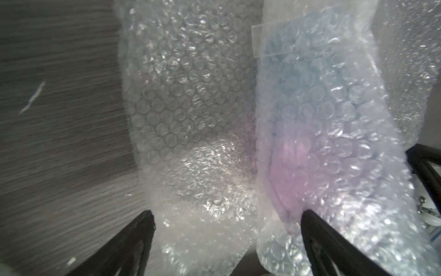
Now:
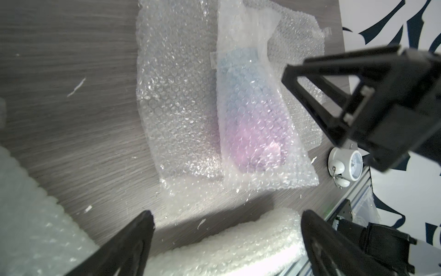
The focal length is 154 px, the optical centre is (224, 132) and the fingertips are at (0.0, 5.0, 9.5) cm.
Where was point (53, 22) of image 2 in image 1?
out of view
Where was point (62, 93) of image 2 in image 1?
[11, 108]
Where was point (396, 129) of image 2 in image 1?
out of view
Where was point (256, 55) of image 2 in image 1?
[351, 27]
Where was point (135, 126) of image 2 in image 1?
[127, 151]
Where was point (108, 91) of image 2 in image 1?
[83, 101]
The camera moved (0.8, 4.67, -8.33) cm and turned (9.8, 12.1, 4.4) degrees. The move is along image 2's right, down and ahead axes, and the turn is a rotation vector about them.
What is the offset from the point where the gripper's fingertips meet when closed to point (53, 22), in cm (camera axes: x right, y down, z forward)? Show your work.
Same point in image 1: out of view, so can't triangulate
Estimated depth ≈ 14.6 cm
Right of the camera ≈ -16.3 cm
Down from the camera ≈ -9.8 cm
From the fingertips = (right, down, depth) - fingertips = (-16.3, -9.8, 14.6) - (0.0, 5.0, 9.5) = (-16.3, -14.8, 5.1) cm
Would the fingertips close on that exact spot? no
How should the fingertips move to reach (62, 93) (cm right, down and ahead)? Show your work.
Same point in image 1: (11, 108)
Lens distortion: small
Without the rotation = (11, 108) rotated by (-9.8, -12.1, -4.4) degrees = (-125, 155)
Shift in x = -125 - 62 = -187 px
Pixels from centre = -125 - 224 = -349 px
Depth = (focal length · move right - pixels from centre · move ahead) / shift = (154 · 0.8 - (-349) · (-8.33)) / (-187) = (123.2 - 2907.17) / (-187) = -2783.97 / (-187) = 14.9 cm
Right of the camera ≈ -15.8 cm
Down from the camera ≈ -3.6 cm
From the fingertips = (right, down, depth) - fingertips = (-15.8, -3.6, 14.9) - (0.0, 5.0, 9.5) = (-15.8, -8.6, 5.4) cm
Would the fingertips close on that exact spot? no
